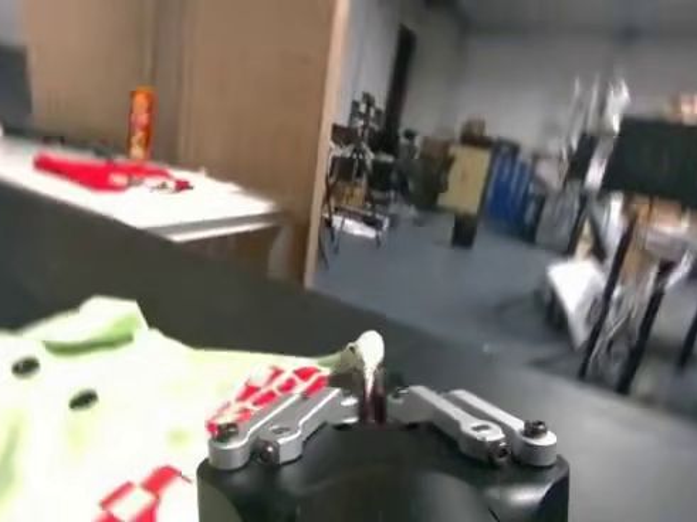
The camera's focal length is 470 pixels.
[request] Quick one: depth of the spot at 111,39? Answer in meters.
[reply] 1.755 meters
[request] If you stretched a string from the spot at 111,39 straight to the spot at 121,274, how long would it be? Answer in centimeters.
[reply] 166.1 centimeters
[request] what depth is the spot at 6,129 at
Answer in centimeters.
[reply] 130.9 centimeters
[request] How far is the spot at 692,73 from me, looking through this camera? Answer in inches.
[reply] 235.9 inches
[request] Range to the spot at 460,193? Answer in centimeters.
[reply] 737.4 centimeters
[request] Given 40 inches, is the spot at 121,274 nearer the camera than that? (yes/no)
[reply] Yes
